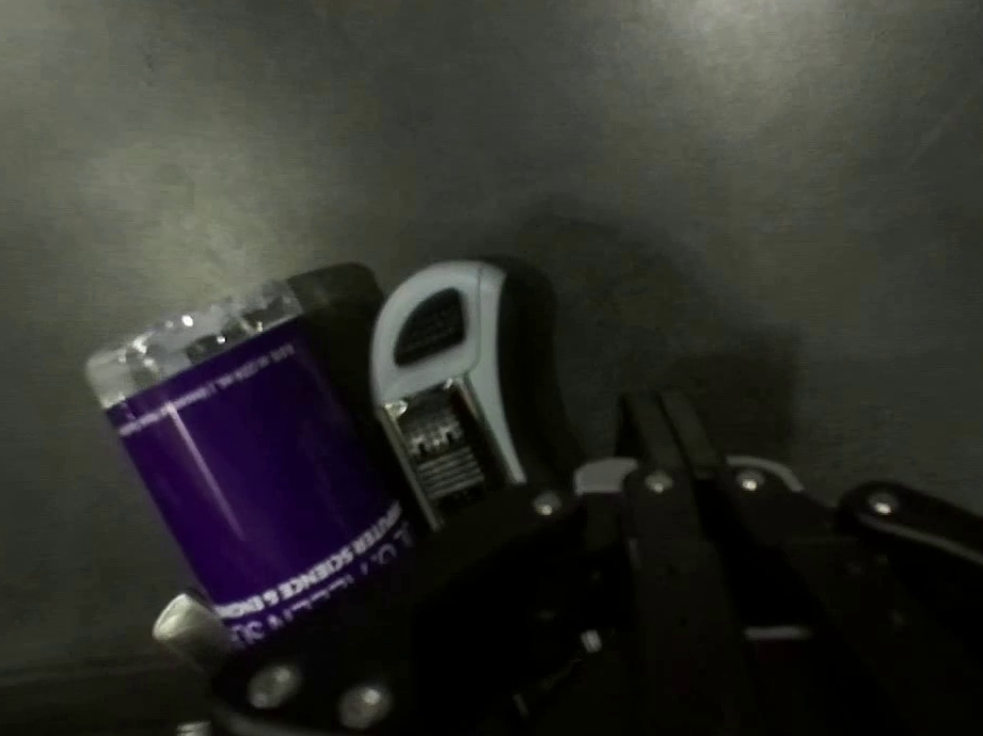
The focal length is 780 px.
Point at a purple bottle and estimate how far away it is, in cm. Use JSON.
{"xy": [279, 509], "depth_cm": 16.0}
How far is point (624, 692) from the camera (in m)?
0.084
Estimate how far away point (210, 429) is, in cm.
15.8
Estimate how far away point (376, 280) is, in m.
0.198
